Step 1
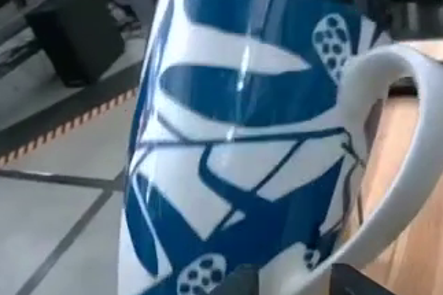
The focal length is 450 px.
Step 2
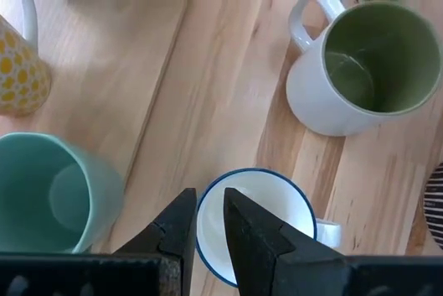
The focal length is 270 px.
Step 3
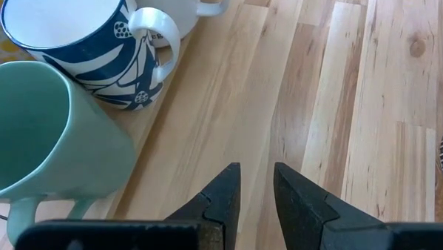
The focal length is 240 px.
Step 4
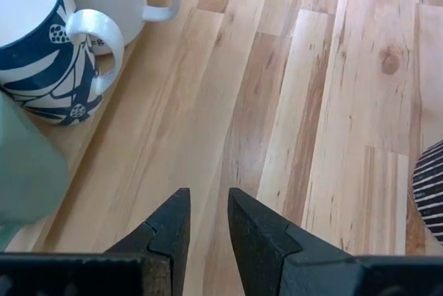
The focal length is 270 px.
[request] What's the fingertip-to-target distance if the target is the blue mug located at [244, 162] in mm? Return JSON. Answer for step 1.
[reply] {"result_mm": 34}
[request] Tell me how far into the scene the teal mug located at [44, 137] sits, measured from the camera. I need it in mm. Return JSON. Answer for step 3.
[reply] {"result_mm": 200}
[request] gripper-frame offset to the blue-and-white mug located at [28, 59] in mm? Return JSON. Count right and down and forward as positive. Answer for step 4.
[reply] {"right_mm": -104, "down_mm": -54, "forward_mm": 70}
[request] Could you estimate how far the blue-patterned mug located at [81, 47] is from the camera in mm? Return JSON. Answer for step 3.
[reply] {"result_mm": 151}
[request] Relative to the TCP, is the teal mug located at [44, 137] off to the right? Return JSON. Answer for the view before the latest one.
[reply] {"result": false}
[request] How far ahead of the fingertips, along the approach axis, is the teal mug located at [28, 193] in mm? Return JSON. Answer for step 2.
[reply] {"result_mm": 94}
